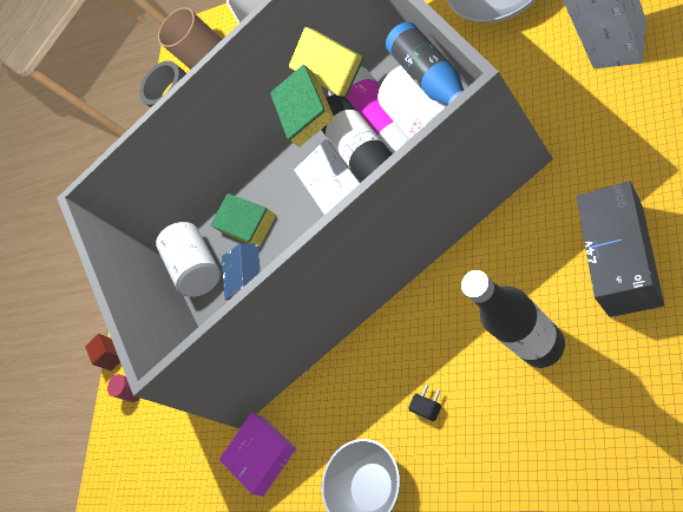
[request] Depth-wise, which is further back, the cylinder at pixel (120,388) or the charger at pixel (425,405)?
[reply] cylinder
[request] Report the depth value at the spot at pixel (86,379). Measure in mm. No need to be exact. Leave out the unit.
[reply] 2454
[request] distance the cylinder at pixel (120,388) and the sponge at pixel (327,61)
Measure in mm. No need to be exact. Leave out the unit.
[reply] 607
[request] Looking at this photo, what's the depth of the sponge at pixel (327,61)? Measure in mm. No need to be exact. Leave out the unit.
[reply] 1167
[request] Estimate the true distance between the box at pixel (619,250) and the charger at pixel (425,405). Measure in mm. No need to be exact. Leave out the unit.
[reply] 314
